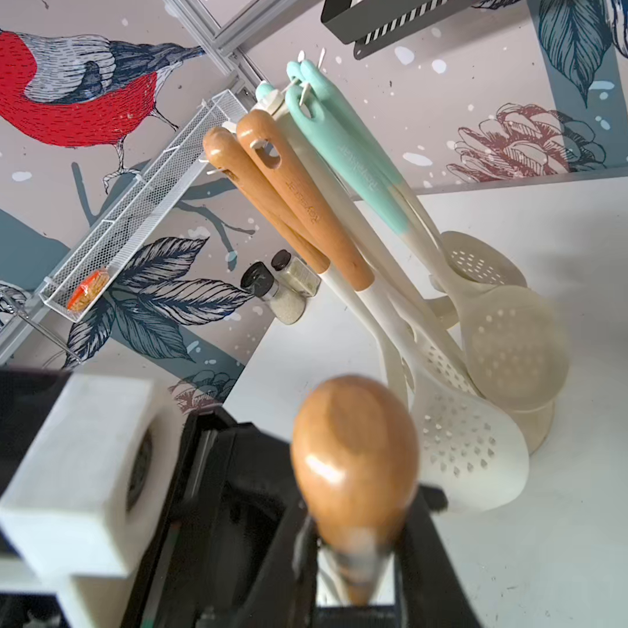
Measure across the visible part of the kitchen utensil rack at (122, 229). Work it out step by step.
True span ≈ 44.8 cm
Edge pixels: (53, 310), (237, 99)
Span in pixels = √((237 − 53)² + (310 − 99)²) = 280 px
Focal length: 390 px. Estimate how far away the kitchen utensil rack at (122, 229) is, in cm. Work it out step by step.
Distance from the camera = focal length × true span / span in pixels = 390 × 44.8 / 280 = 62.4 cm
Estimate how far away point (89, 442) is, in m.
0.080
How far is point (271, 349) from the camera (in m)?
0.812
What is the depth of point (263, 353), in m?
0.819
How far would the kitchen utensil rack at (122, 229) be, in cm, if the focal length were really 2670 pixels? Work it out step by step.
Distance from the camera = focal length × true span / span in pixels = 2670 × 44.8 / 280 = 427.2 cm
